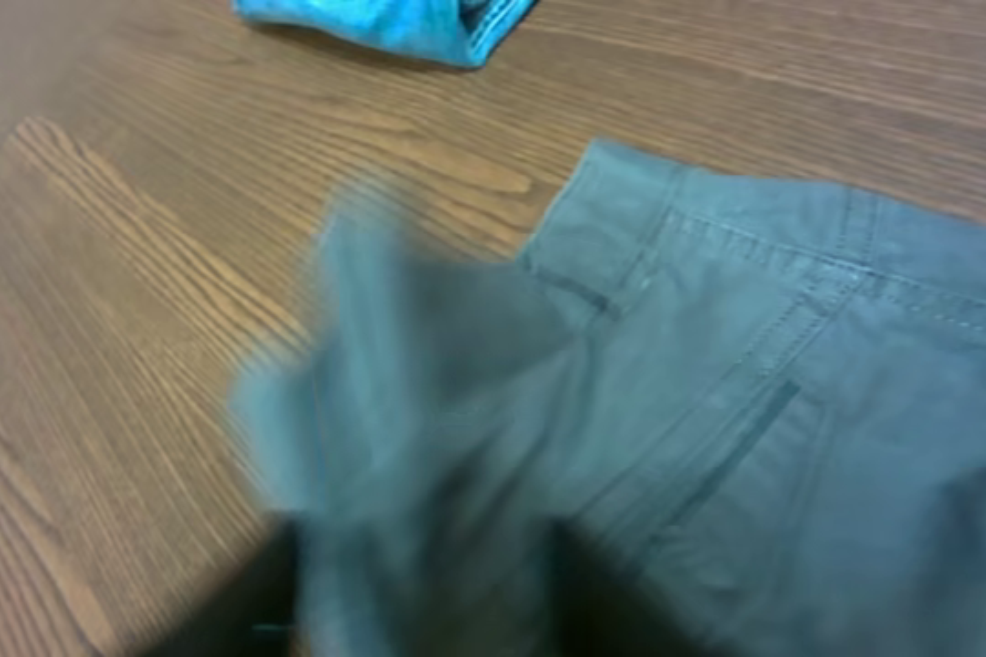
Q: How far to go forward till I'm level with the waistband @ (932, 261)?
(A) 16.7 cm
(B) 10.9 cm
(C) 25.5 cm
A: (B) 10.9 cm
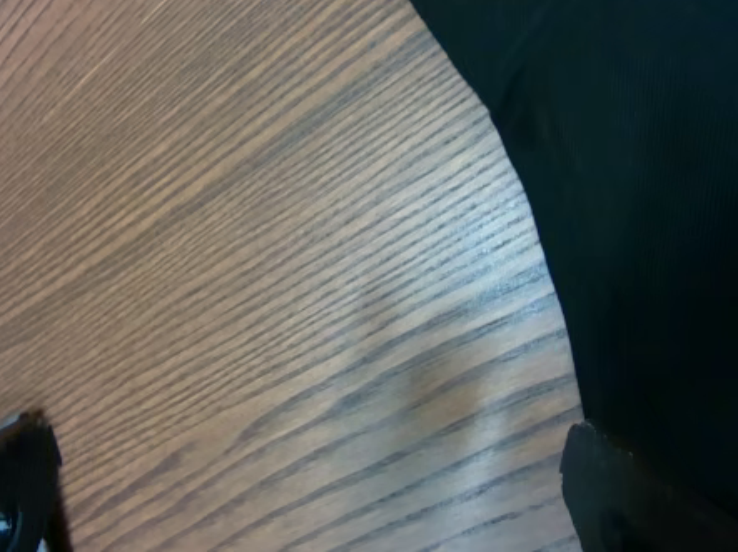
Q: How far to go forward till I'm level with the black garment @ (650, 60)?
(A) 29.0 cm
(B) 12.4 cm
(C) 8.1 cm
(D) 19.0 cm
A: (C) 8.1 cm
